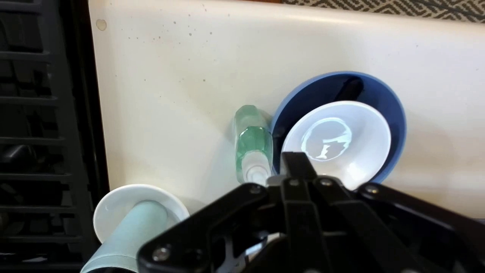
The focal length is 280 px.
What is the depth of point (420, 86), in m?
0.389
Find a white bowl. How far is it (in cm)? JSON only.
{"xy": [341, 134], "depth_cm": 36.5}
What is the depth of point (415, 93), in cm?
39.2
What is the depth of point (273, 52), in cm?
36.0
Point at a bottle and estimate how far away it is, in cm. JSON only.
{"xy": [251, 132], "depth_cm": 29.9}
